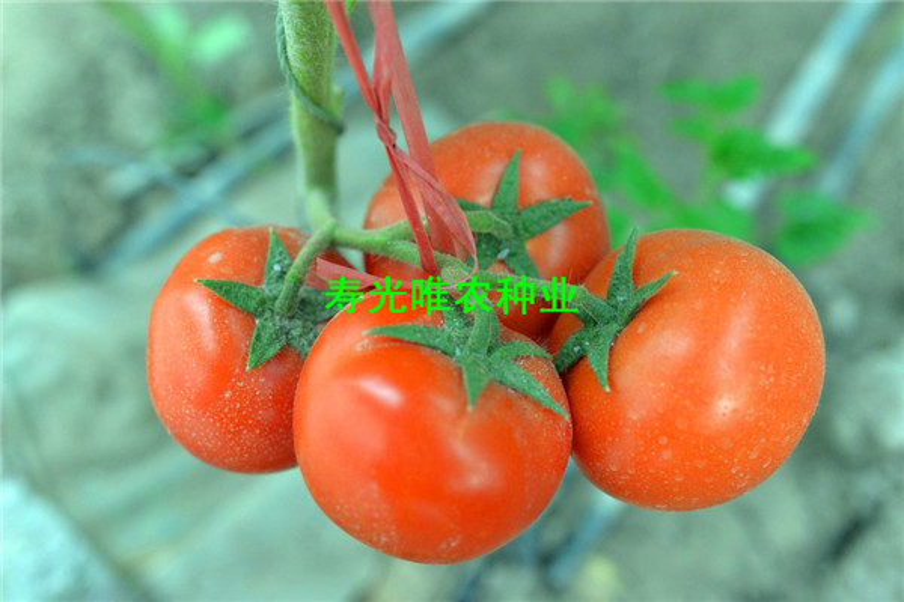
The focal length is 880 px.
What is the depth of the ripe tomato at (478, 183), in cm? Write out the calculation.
Opposite edges: (386, 178), (598, 263)
Real size ≈ 7.3 cm
Size in the image = √((598 - 386)² + (263 - 178)²) = 228 px
Distance = focal length · real size / size in the image = 880 · 7.3 / 228 = 28.2 cm
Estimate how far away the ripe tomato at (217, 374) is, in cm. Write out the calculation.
Opposite edges: (226, 228), (226, 470)
Real size ≈ 7.6 cm
Size in the image = 470 - 228 = 242 px
Distance = focal length · real size / size in the image = 880 · 7.6 / 242 = 27.6 cm
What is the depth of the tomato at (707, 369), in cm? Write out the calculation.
Opposite edges: (683, 228), (683, 511)
Real size ≈ 7.9 cm
Size in the image = 511 - 228 = 283 px
Distance = focal length · real size / size in the image = 880 · 7.9 / 283 = 24.6 cm
